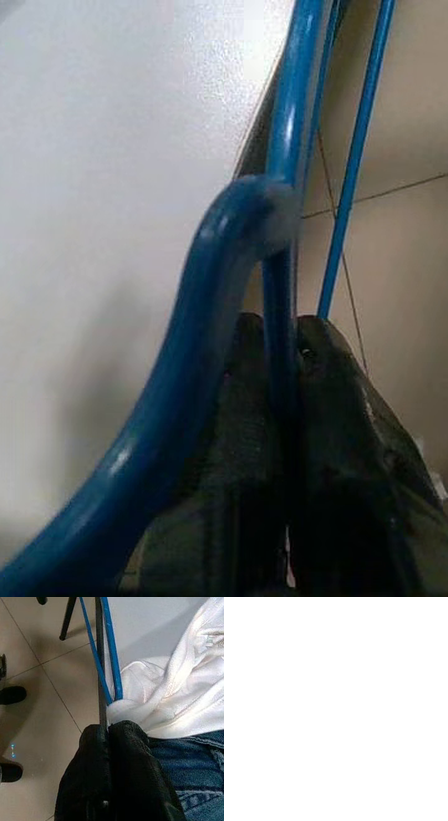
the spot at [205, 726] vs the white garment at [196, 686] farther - The white garment at [196, 686]
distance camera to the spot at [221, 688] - 5.5 inches
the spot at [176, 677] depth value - 6.1 inches
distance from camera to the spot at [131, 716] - 4.7 inches
